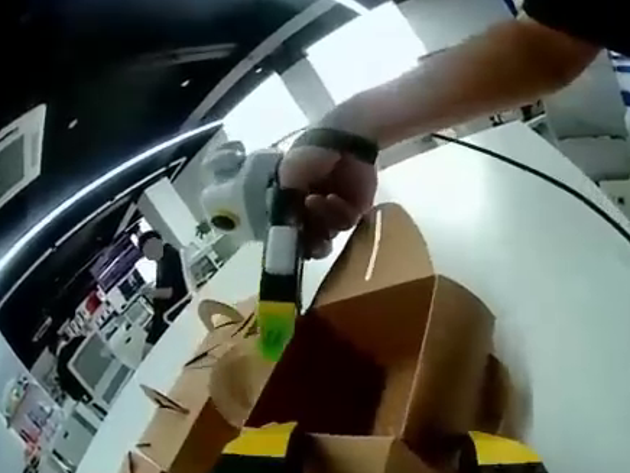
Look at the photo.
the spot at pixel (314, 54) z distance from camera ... 3.99 metres
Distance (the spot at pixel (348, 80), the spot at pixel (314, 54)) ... 0.68 metres
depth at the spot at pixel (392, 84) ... 0.24 metres
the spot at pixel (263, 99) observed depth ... 4.57 metres
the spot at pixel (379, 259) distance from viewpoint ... 0.20 metres
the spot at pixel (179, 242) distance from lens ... 5.42 metres
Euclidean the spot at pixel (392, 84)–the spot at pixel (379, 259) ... 0.15 metres
